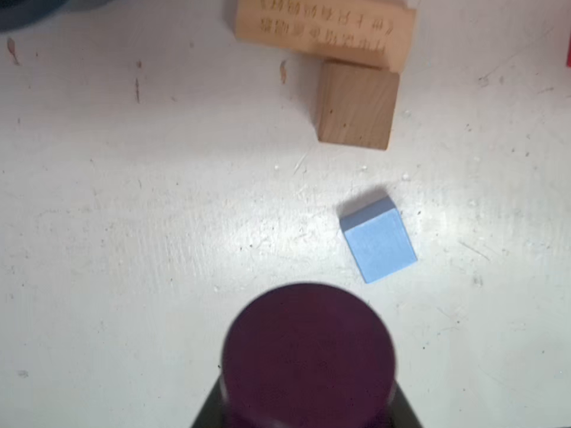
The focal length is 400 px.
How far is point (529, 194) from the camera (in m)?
0.204
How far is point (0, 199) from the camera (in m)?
0.196
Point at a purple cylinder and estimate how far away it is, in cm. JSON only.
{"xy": [307, 346], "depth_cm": 6.6}
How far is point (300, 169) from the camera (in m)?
0.197
